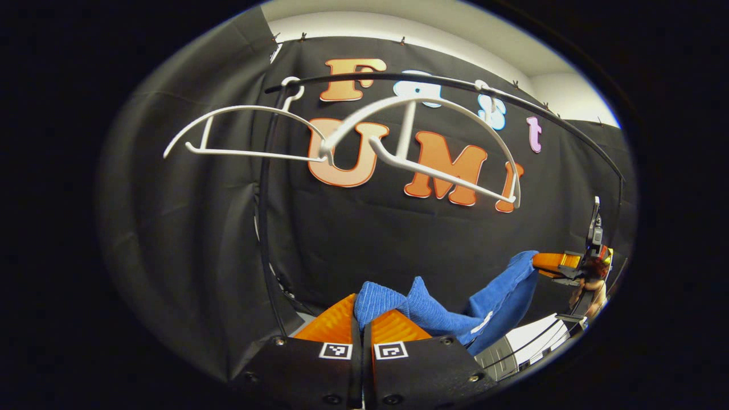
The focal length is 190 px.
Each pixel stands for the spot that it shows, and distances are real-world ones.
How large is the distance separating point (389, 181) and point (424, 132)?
0.268m

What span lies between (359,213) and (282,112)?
56.4cm

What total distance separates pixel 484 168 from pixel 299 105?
2.826 feet

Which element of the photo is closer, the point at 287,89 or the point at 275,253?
the point at 287,89

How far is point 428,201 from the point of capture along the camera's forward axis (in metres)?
0.723

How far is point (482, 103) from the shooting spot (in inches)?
23.55

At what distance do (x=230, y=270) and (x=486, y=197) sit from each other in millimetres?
1206

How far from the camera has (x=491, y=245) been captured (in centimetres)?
76.6

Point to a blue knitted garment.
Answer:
(438, 316)

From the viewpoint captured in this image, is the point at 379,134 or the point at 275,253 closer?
the point at 379,134

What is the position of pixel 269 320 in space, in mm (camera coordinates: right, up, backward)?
(-557, -768, -767)

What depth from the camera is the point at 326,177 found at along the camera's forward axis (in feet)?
2.327

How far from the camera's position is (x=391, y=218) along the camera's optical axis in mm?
763

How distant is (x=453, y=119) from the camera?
62.2cm

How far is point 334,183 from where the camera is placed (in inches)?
28.02

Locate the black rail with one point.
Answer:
[547, 113]

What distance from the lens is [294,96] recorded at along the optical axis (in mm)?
273

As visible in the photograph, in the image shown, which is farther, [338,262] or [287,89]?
[338,262]

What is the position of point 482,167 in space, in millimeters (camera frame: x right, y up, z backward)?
(520, 194, -666)
